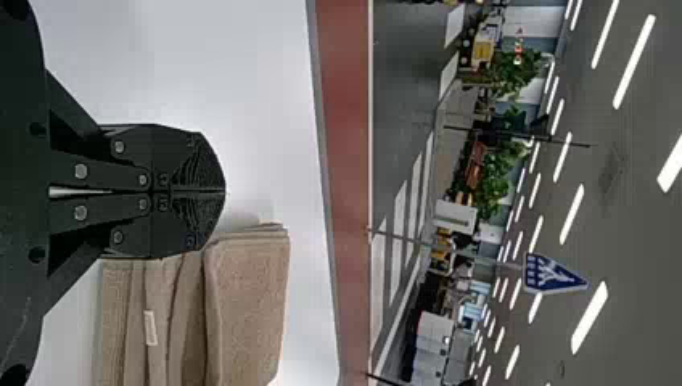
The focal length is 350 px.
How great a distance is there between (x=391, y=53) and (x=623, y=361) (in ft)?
13.154

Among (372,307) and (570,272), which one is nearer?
(570,272)

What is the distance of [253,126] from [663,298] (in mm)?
4297

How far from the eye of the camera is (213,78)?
0.317 metres

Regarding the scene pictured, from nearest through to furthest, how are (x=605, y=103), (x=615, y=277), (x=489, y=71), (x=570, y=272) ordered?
(x=570, y=272) → (x=615, y=277) → (x=605, y=103) → (x=489, y=71)

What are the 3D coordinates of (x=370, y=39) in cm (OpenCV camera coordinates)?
(24.2, -124.6, 284.0)

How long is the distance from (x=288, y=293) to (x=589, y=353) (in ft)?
17.611

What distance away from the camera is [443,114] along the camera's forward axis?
669.5 centimetres

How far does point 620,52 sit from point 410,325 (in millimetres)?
6876

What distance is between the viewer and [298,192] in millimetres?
509

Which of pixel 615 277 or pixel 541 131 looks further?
pixel 541 131

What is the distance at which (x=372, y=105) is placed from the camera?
10.445 ft

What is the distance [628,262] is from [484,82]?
5.305m

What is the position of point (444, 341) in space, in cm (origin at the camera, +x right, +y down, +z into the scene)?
(240.1, 348.6, 803.7)

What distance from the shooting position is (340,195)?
9.427 ft

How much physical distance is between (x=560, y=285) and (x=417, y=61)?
3.067 m

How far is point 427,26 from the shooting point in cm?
462.9

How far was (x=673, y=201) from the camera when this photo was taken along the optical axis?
10.834 ft

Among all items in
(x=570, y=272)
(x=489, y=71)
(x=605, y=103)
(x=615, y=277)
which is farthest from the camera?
(x=489, y=71)

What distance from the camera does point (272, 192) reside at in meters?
0.450

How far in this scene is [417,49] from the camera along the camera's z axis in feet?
14.358

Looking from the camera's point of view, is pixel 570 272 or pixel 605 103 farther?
pixel 605 103

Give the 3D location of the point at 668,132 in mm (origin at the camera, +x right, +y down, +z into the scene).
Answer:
(3436, -619, 3625)
